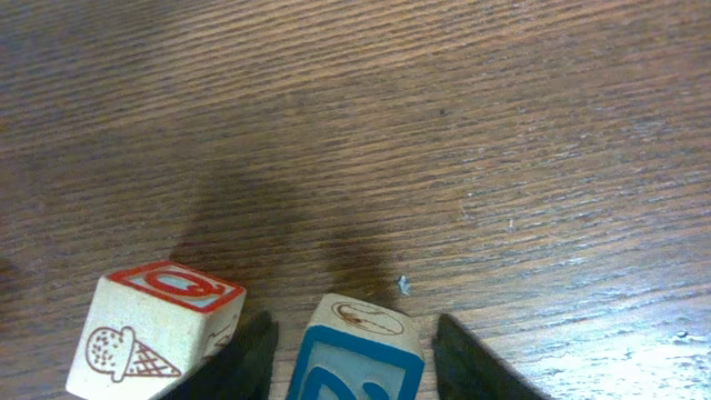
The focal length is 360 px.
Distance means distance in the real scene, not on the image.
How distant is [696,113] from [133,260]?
19.0 cm

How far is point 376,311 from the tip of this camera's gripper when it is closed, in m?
0.016

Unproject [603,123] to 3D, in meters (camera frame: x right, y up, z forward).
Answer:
(0.080, 0.024, 0.114)

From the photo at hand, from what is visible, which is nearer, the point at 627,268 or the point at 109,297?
the point at 109,297

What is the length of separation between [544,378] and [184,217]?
12.9 cm

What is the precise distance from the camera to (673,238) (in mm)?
112

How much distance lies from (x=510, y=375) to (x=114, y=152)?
0.135 m

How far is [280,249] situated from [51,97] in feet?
0.325

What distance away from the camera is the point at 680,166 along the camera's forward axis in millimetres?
112

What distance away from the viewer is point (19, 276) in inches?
4.96

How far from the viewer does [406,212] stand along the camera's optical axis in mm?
118

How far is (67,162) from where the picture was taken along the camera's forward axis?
0.126m

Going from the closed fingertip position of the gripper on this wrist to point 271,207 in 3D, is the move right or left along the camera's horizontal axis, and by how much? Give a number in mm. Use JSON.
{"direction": "left", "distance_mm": 27}

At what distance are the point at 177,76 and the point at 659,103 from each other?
0.159 m

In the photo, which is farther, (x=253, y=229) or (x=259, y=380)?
(x=253, y=229)

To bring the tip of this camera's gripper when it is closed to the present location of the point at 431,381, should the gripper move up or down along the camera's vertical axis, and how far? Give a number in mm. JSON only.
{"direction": "down", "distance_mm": 24}

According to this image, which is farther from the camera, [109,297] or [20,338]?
[20,338]

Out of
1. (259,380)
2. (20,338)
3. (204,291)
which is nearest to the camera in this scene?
(259,380)

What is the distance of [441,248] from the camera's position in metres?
0.117

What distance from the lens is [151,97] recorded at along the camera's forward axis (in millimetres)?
125

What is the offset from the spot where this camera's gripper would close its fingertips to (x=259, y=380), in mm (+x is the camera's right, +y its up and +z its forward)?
(-21, -6, -15)

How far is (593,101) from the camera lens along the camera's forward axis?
0.115m

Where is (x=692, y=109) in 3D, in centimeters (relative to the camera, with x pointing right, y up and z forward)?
(10.7, 2.8, 11.2)

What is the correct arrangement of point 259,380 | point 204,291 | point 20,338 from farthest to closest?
point 20,338, point 204,291, point 259,380

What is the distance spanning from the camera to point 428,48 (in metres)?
0.119

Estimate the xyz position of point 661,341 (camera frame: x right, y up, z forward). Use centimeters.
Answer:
(9.6, -4.4, 11.1)

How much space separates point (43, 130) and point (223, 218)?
0.241 feet
